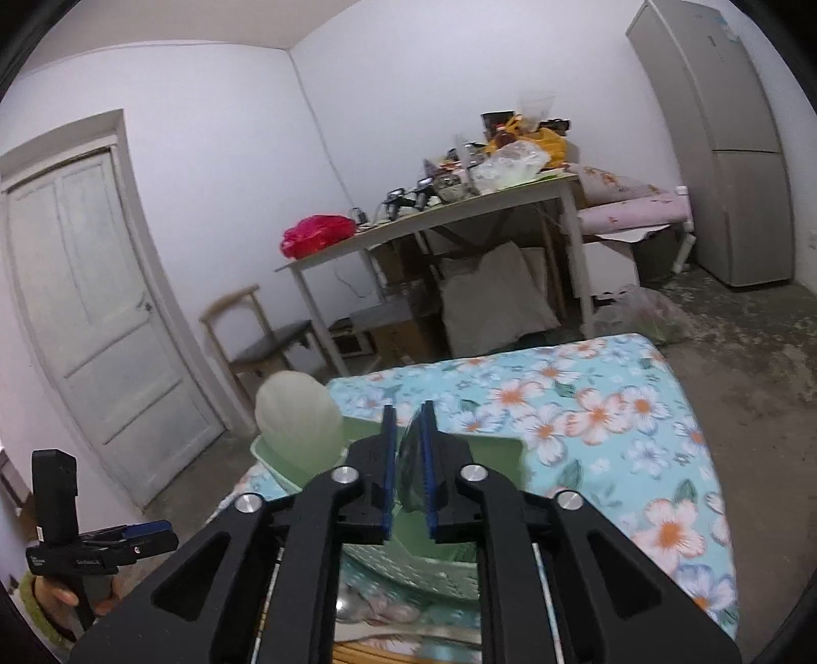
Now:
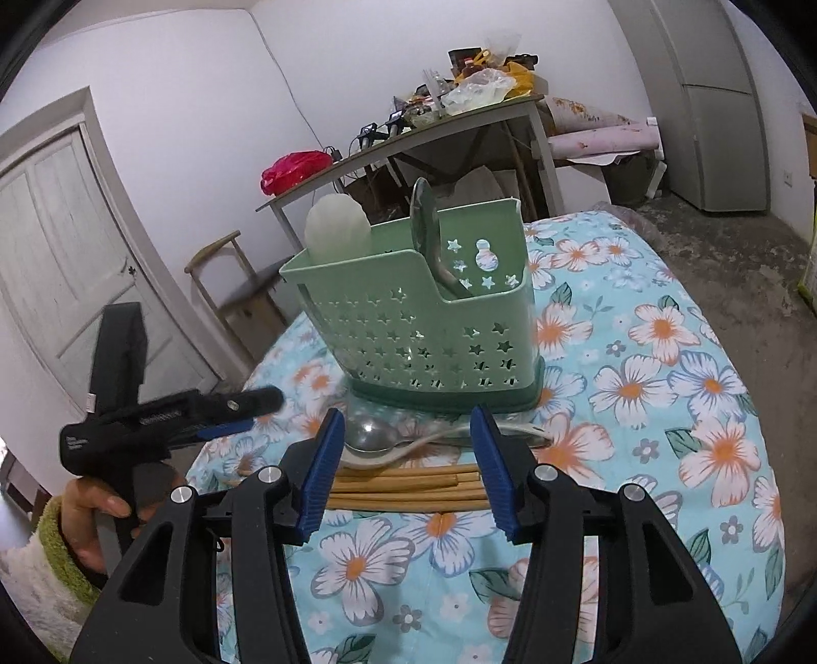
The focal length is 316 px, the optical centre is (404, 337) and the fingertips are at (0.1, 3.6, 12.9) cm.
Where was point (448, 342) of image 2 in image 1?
[417, 570]
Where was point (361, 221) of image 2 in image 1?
[332, 409]
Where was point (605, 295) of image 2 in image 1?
[618, 483]
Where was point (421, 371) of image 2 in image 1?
[393, 571]
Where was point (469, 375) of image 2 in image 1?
[440, 587]
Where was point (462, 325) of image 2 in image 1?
[430, 568]
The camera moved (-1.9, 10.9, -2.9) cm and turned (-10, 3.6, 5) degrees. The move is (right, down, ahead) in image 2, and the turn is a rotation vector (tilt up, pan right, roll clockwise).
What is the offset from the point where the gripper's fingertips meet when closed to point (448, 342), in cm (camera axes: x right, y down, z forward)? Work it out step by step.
Same point in image 1: (417, 570)
Lens distortion: too large to triangulate
Depth by eye ≈ 20.2 cm
Right of the camera = (x − centre x) × depth / focal length = (448 − 404) × 20.2 / 316 = 2.8 cm
Down from the camera = (y − centre y) × depth / focal length = (342 − 337) × 20.2 / 316 = 0.3 cm
From the fingertips = (right, down, depth) − fingertips = (2.8, 0.3, 20.2) − (0.1, 3.6, 12.9) = (2.7, -3.3, 7.3) cm
Would the fingertips close on that exact spot? no
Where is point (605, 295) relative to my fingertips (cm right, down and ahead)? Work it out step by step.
Same point in image 1: (618, 483)
Lens distortion: too large to triangulate
Depth by eye ≈ 25.5 cm
Right of the camera ≈ 19.3 cm
Down from the camera ≈ -4.1 cm
From the fingertips = (right, down, depth) − fingertips = (19.3, -4.1, 25.5) − (0.1, 3.6, 12.9) = (19.2, -7.7, 12.6) cm
Would the fingertips close on that exact spot? no
